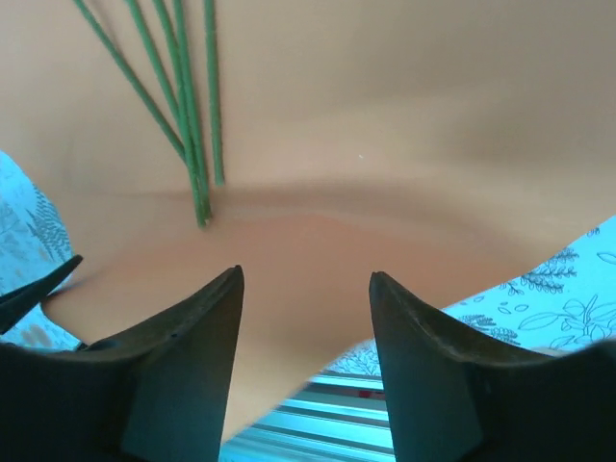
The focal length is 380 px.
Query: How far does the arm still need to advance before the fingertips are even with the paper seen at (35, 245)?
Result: 16.2 centimeters
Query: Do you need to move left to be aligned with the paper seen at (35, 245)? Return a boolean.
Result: True
